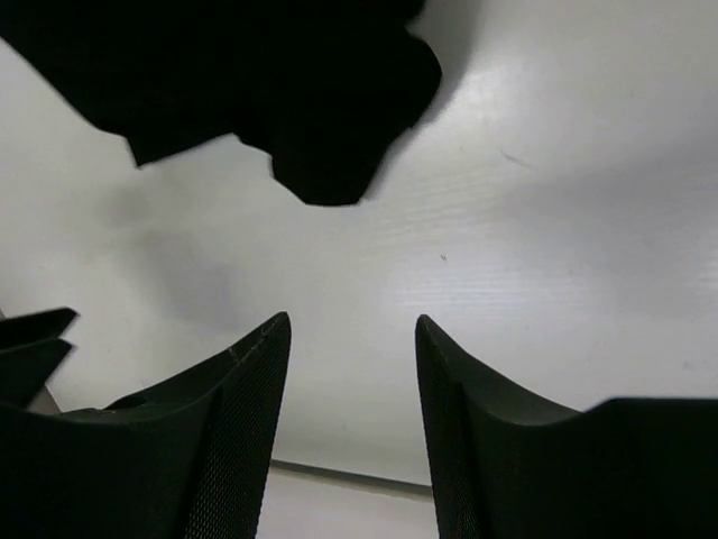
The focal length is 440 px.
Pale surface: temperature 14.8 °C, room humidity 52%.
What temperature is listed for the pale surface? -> 14.8 °C
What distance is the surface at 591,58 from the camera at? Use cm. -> 19.6 cm
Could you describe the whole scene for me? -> A pale, smooth surface with a few small marks fills most of the view, with soft shadows across it. A very dark, irregular shape lies at the top, and two black gripper fingers reach in from the bottom. Another dark shape pokes in at the left edge.
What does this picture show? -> It shows a gripper's two dark fingers over a pale surface with an irregular black item on it.
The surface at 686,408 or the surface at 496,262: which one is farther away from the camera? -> The surface at 496,262
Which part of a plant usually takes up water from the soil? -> The roots
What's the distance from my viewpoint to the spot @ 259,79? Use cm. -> 26.1 cm
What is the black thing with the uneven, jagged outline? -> It is a very dark, soft-looking item, possibly cloth, though it's too dark to be certain.
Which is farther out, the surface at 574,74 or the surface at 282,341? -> The surface at 574,74
